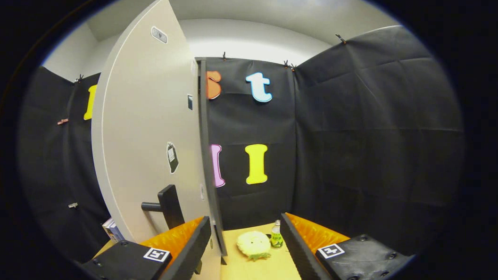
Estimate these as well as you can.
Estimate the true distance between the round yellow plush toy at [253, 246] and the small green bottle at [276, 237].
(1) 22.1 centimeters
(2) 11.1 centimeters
(2)
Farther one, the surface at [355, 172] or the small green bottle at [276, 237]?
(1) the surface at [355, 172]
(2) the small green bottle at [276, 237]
(1)
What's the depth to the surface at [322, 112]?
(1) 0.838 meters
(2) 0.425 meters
(1)
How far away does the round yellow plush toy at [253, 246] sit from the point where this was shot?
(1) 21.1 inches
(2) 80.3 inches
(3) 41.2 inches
(1)
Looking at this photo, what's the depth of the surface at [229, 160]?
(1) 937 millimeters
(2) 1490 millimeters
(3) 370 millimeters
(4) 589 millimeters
(1)
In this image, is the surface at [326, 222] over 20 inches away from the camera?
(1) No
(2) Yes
(2)
